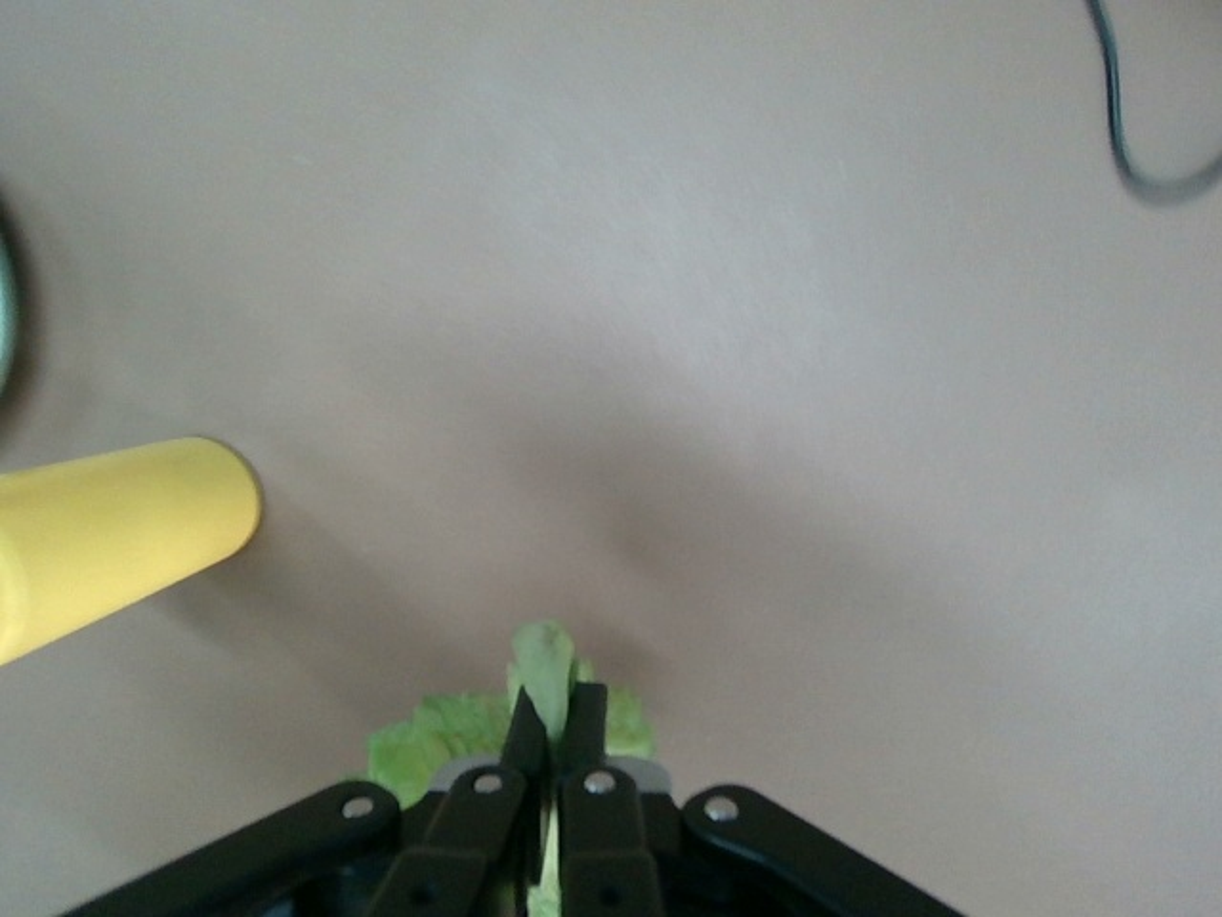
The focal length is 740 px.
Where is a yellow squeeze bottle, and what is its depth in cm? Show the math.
Location: (113, 533)
Edges: (76, 461), (141, 598)
Apparent size = sqrt((141 - 76)^2 + (598 - 461)^2) = 152 px
Real size ≈ 5.9 cm
Depth = focal length * real size / apparent size = 740 * 5.9 / 152 = 28.7 cm
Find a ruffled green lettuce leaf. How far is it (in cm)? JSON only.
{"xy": [545, 660], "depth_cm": 15.7}
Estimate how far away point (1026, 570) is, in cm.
34.2
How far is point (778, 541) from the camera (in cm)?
34.9
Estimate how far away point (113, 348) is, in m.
0.360
